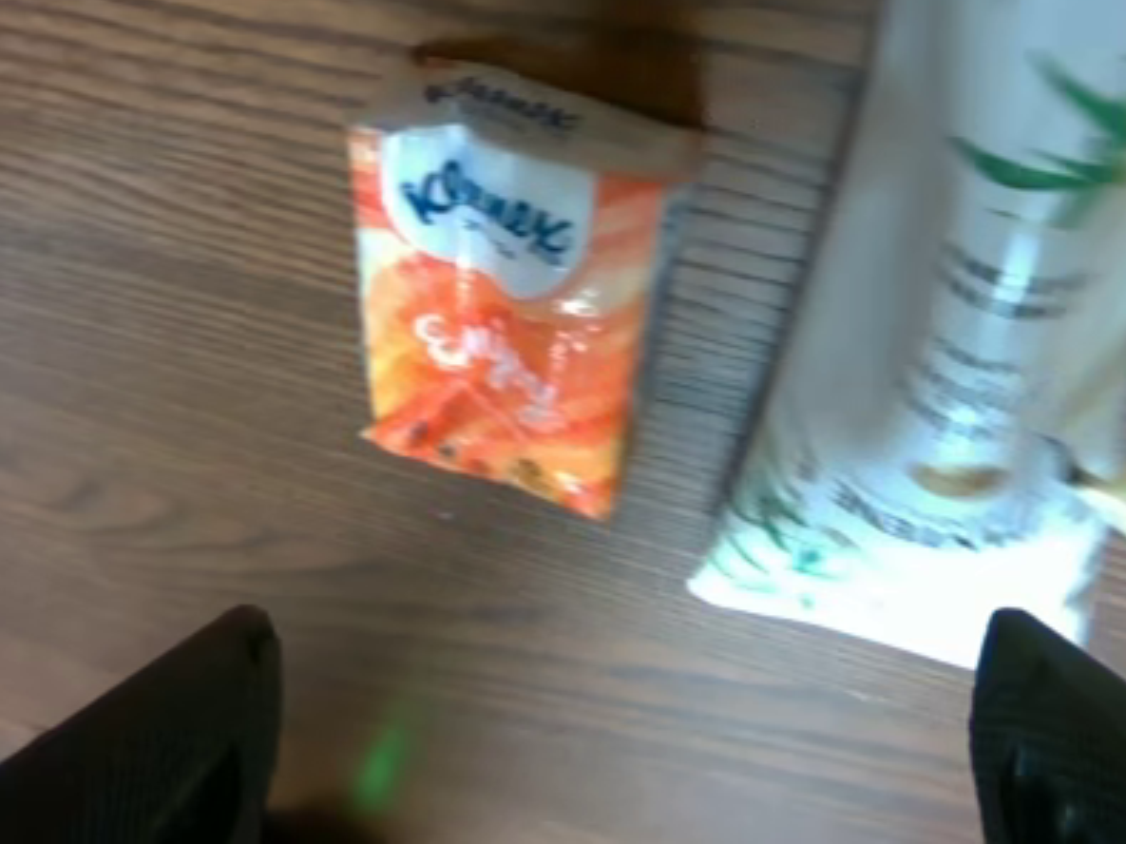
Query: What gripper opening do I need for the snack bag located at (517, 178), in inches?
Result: approximately 2 inches
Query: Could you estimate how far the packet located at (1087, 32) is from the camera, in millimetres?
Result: approximately 89 millimetres
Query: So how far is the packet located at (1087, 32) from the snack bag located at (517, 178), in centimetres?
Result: approximately 8 centimetres
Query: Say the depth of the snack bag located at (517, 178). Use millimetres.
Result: approximately 138 millimetres
